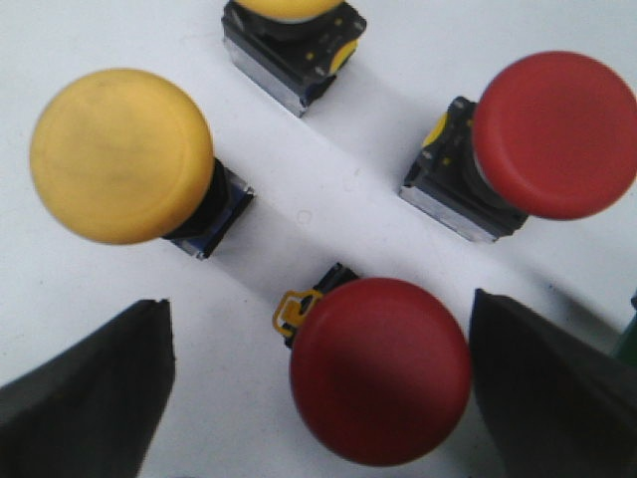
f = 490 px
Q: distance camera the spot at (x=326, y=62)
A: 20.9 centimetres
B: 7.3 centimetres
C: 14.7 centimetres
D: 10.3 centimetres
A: C
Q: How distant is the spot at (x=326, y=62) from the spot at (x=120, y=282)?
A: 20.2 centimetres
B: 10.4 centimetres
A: B
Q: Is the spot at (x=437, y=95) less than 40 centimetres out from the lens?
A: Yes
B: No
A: A
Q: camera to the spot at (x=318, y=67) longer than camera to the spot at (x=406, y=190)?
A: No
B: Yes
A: A
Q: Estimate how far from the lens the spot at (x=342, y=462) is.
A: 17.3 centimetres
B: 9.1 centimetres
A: A
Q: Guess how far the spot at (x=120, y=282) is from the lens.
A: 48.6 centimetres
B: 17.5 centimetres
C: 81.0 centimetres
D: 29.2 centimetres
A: B
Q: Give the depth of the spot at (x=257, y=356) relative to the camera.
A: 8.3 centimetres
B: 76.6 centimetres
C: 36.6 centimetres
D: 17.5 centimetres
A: D
